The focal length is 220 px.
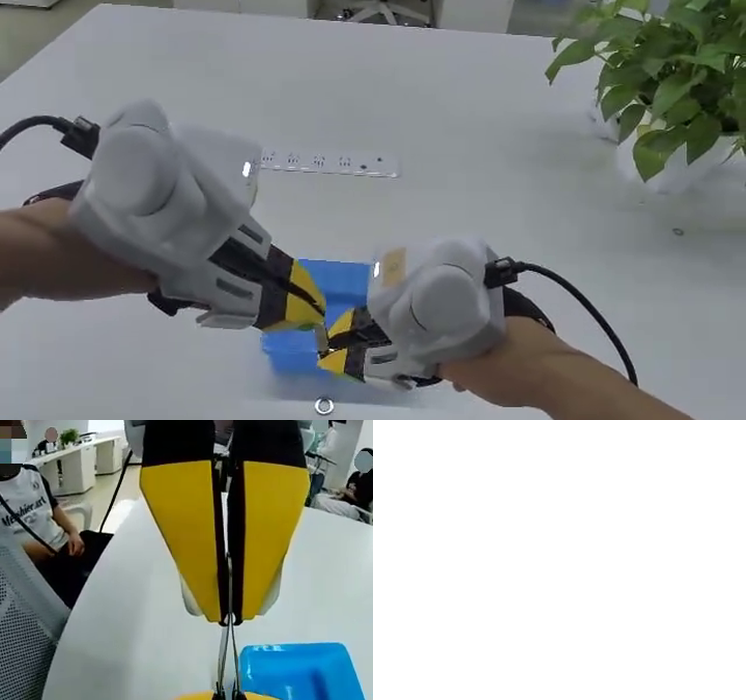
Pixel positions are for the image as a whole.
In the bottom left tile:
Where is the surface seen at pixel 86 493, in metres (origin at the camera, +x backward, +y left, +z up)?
(-2.920, 1.507, 1.001)

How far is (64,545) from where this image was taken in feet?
2.52

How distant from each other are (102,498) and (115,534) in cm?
259.9

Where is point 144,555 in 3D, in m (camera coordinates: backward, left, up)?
(-0.389, 0.075, 0.010)

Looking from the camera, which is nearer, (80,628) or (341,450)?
(80,628)

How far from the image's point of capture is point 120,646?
0.24m

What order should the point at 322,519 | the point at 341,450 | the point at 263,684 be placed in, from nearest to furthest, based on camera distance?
the point at 263,684 < the point at 322,519 < the point at 341,450

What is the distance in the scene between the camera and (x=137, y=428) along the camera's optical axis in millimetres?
67

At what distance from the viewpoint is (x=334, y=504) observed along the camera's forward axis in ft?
5.35

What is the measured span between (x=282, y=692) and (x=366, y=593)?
0.980 ft

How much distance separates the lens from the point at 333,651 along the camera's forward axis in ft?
0.59

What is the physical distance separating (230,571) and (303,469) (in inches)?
1.56

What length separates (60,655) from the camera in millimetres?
221

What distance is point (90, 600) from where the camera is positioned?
297mm

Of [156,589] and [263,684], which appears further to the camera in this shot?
[156,589]

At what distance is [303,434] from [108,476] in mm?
4194

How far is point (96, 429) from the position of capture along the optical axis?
3.68 metres
